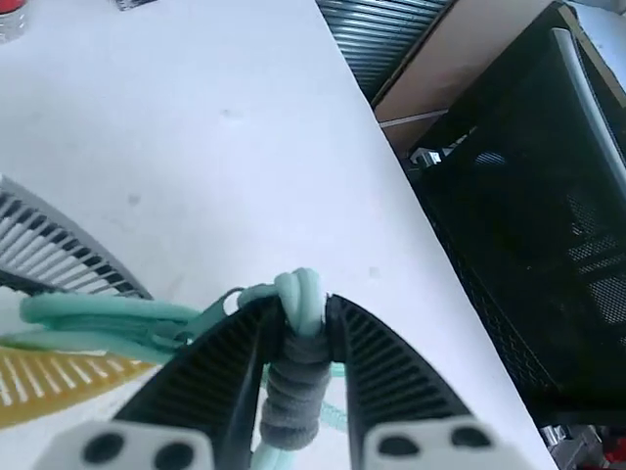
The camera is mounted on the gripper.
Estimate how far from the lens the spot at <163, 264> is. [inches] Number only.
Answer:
13.5
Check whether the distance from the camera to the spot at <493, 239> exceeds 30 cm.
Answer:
Yes
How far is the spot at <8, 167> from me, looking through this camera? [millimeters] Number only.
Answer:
312
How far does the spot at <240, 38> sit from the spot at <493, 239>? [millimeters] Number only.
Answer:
426
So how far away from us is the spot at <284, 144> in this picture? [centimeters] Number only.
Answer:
46.2
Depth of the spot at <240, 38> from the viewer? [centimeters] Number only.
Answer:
49.0
